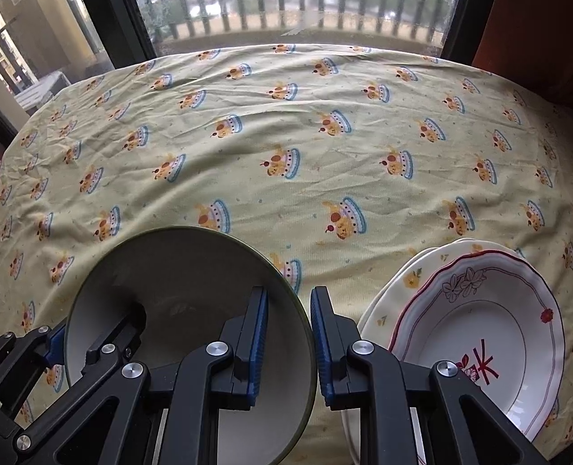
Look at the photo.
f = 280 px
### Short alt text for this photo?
Robot gripper over dishes on a patterned tablecloth

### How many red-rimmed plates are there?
One

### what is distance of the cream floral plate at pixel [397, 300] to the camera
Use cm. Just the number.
16.5

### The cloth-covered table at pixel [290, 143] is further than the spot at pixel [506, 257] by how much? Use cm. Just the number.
11.2

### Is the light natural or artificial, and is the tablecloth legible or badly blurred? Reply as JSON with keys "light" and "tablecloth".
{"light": "natural", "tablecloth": "legible"}

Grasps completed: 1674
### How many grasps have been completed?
1674 grasps have been completed.

